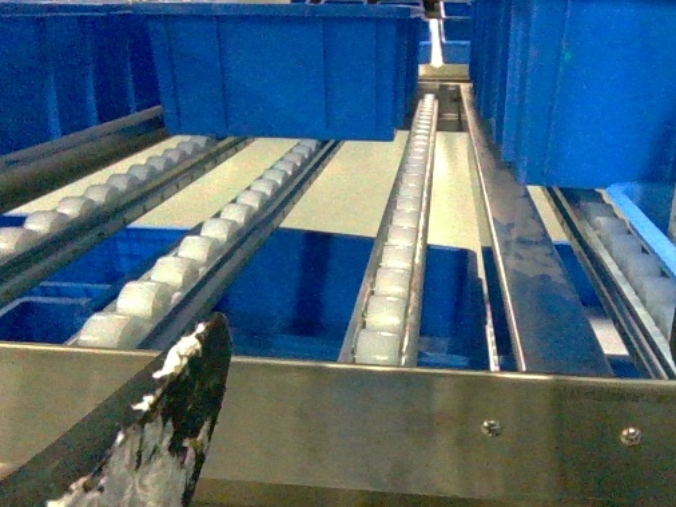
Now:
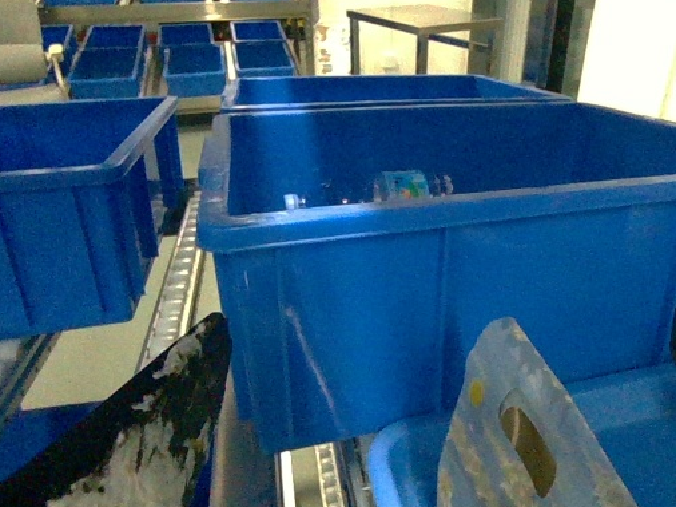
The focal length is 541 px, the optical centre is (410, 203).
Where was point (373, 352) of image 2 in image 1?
[623, 105]
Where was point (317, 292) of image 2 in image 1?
[592, 38]
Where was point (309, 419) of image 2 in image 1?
[562, 156]
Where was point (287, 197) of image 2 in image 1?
hidden
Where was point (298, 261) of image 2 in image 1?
[584, 7]
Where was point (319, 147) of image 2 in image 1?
hidden
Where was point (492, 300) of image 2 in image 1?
out of view
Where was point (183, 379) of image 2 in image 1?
on the gripper
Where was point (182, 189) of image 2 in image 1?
[415, 89]
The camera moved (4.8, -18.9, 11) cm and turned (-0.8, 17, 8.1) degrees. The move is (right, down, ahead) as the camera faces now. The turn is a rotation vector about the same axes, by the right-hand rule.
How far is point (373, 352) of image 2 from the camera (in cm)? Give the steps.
Match in image 1: (623, 105)
Lens distortion: small
Without the rotation = (623, 105) rotated by (0.8, -17, -8.1) degrees = (438, 87)
Shift in y = 87 - 352 = -265 px
Pixels from centre = 87 - 203 = -116 px
Depth = (focal length * move down - pixels from centre * move ahead) / shift = (541 * (-18.9) - (-116) * 11) / (-265) = (-10224.9 - (-1276)) / (-265) = -8948.9 / (-265) = 33.8 cm
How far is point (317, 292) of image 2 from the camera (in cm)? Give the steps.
Match in image 1: (592, 38)
Lens distortion: small
Without the rotation = (592, 38) rotated by (0.8, -17, -8.1) degrees = (402, 26)
Shift in y = 26 - 292 = -266 px
Pixels from centre = 26 - 203 = -177 px
Depth = (focal length * move down - pixels from centre * move ahead) / shift = (541 * (-18.9) - (-177) * 11) / (-266) = (-10224.9 - (-1947)) / (-266) = -8277.9 / (-266) = 31.1 cm
